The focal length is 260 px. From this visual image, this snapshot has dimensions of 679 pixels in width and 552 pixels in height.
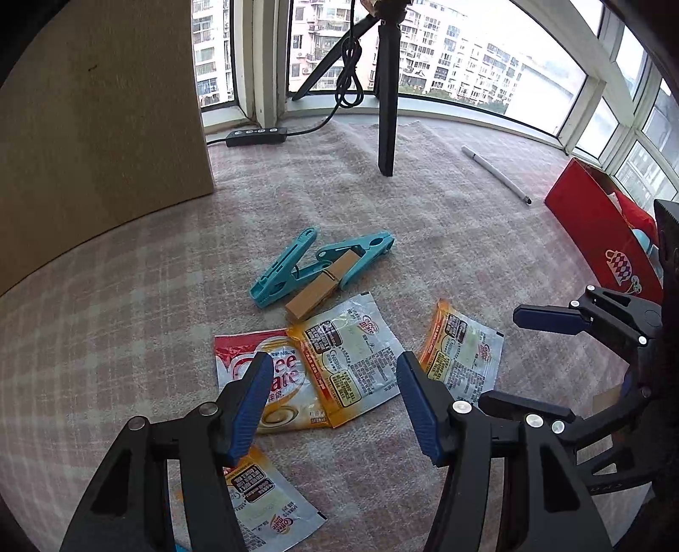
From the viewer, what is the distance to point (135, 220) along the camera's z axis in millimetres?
181

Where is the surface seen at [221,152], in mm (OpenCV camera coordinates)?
(-125, -148, 238)

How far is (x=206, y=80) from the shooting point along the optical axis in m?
0.222

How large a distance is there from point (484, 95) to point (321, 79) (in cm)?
35.6

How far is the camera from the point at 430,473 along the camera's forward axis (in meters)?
0.112

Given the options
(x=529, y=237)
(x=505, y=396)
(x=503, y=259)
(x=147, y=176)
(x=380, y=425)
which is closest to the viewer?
(x=505, y=396)

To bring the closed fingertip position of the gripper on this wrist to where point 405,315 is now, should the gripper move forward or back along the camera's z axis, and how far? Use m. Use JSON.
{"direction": "forward", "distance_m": 0.031}

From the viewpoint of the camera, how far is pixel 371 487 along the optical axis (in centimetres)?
10.7

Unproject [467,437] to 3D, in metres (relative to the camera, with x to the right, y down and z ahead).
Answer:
(0.039, 0.044, 0.060)

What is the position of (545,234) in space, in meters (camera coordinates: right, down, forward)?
(0.250, -0.065, 0.232)

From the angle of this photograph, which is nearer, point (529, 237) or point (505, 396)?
point (505, 396)

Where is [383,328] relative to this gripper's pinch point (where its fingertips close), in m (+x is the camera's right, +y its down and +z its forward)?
(0.029, -0.010, 0.023)

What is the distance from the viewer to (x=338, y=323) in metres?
0.150

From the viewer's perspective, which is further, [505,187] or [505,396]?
[505,187]

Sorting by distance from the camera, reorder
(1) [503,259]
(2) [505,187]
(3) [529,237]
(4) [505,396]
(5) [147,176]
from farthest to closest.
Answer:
(2) [505,187], (3) [529,237], (1) [503,259], (5) [147,176], (4) [505,396]

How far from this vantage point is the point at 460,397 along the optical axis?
0.134 meters

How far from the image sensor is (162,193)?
0.585 feet

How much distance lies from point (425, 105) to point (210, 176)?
36.5cm

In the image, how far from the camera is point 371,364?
0.464ft

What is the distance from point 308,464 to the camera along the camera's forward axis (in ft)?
0.366

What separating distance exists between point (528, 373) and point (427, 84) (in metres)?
0.455

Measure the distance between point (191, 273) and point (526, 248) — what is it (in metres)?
0.300

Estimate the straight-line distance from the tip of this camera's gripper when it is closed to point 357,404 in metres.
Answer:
0.029

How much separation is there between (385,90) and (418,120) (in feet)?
0.608

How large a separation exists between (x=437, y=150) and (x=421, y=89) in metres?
0.178

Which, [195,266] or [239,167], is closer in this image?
[195,266]

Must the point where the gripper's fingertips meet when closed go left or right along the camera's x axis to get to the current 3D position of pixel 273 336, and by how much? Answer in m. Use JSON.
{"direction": "left", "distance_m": 0.035}
